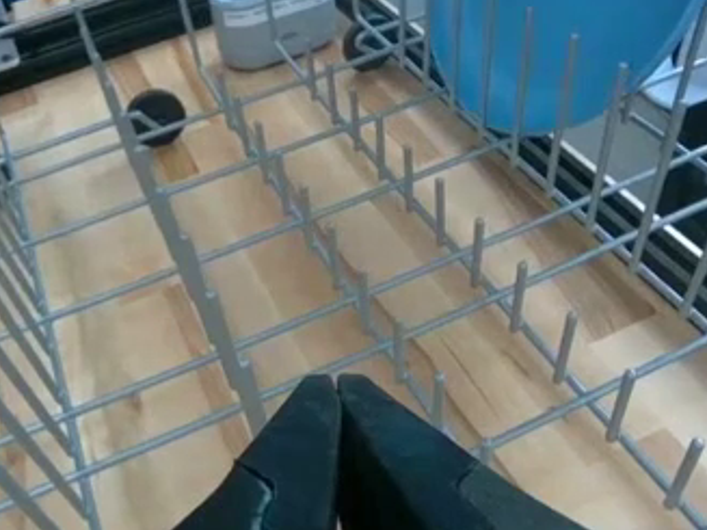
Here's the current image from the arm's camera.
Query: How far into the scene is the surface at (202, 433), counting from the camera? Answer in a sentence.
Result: From the lens, the surface at (202, 433) is about 34.5 centimetres away.
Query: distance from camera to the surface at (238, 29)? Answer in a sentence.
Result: The camera's distance to the surface at (238, 29) comes out to 55.2 centimetres.
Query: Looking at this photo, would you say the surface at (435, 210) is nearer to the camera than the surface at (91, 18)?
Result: Yes.
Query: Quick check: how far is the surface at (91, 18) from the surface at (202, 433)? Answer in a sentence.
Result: From the surface at (91, 18) to the surface at (202, 433) it is 46.4 centimetres.
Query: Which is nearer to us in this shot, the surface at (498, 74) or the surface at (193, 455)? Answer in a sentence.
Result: Looking at the surface at (498, 74) and the surface at (193, 455), the camera sits closer to the surface at (193, 455).
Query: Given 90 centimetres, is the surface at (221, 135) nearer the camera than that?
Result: Yes.
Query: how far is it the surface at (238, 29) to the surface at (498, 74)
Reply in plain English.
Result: Straight-line distance, the surface at (238, 29) to the surface at (498, 74): 23.1 centimetres.
